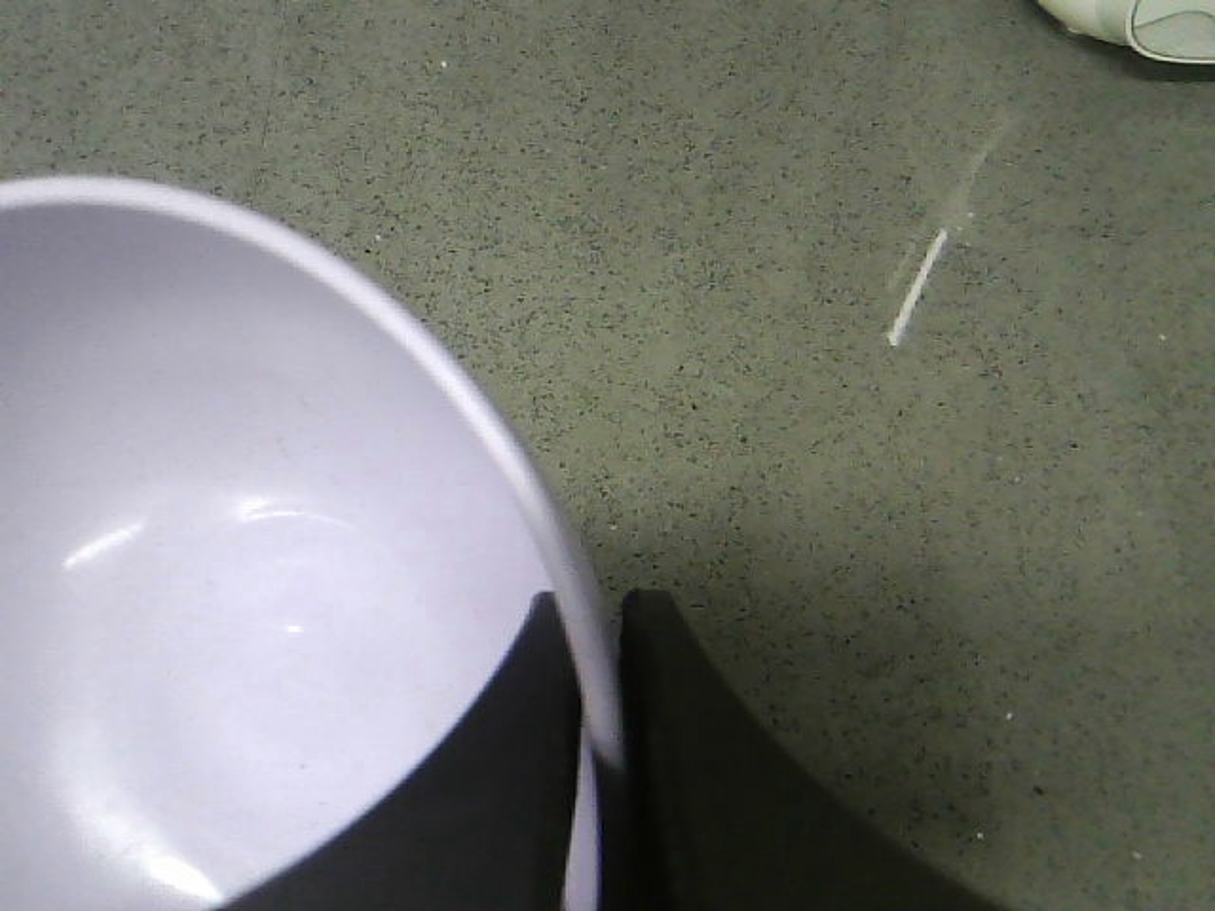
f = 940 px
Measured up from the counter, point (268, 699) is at 0.21 m.
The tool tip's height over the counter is 0.26 m.
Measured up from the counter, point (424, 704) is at 0.22 m.
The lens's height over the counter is 0.38 m.
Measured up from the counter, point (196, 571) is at 0.22 m.
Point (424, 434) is 0.25 m above the counter.
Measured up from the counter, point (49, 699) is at 0.21 m.
